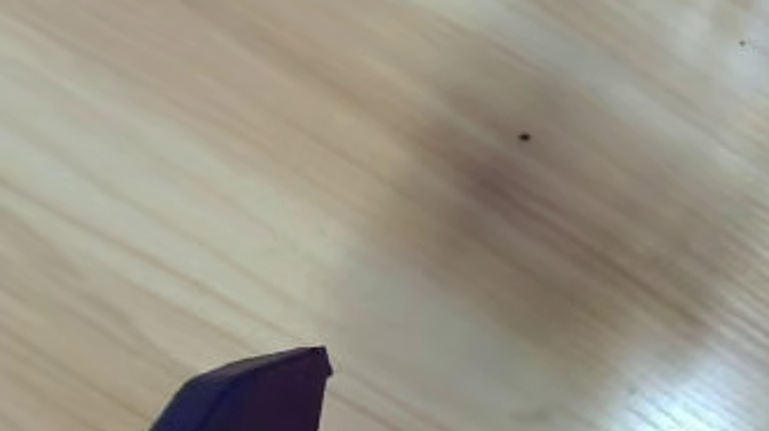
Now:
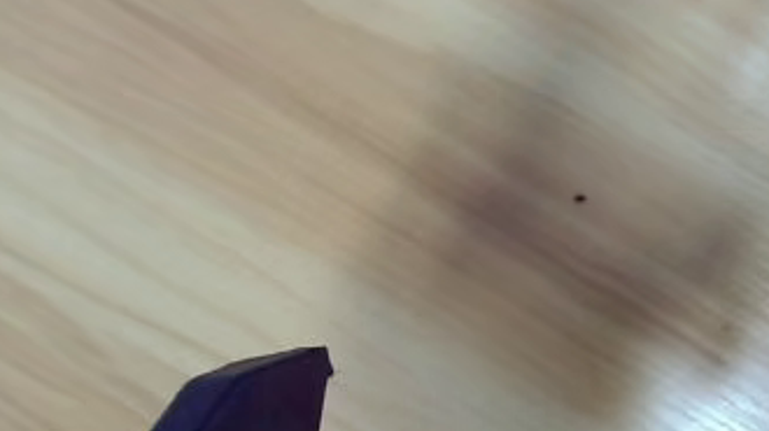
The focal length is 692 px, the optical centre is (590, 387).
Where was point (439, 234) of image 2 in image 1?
[395, 167]
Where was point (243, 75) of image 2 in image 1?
[215, 15]
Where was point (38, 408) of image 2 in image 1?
[13, 325]
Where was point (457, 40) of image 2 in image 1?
out of view
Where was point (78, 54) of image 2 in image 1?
out of view
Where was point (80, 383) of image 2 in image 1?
[54, 301]
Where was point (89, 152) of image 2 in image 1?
[68, 83]
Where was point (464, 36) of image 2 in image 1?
out of view
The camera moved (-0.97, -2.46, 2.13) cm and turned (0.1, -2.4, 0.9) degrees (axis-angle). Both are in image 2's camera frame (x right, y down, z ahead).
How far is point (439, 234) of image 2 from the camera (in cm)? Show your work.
Same point in image 1: (395, 167)
Lens distortion: small
Without the rotation = (395, 167) rotated by (-0.1, 2.4, -0.9) degrees = (423, 174)
Disparity in y = 174 − 234 = -60 px
Pixels from centre = 174 − 387 = -213 px
Depth = (focal length × move down − pixels from centre × move ahead) / disparity = (692 × (-2.46) − (-213) × 2.13) / (-60) = (-1702.32 − (-453.69)) / (-60) = -1248.63 / (-60) = 20.8 cm
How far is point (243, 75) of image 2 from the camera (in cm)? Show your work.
Same point in image 1: (215, 15)
Lens distortion: small
Without the rotation = (215, 15) rotated by (-0.1, 2.4, -0.9) degrees = (246, 30)
Disparity in y = 30 − 75 = -45 px
Pixels from centre = 30 − 387 = -357 px
Depth = (focal length × move down − pixels from centre × move ahead) / disparity = (692 × (-2.46) − (-357) × 2.13) / (-45) = (-1702.32 − (-760.41)) / (-45) = -941.91 / (-45) = 20.9 cm
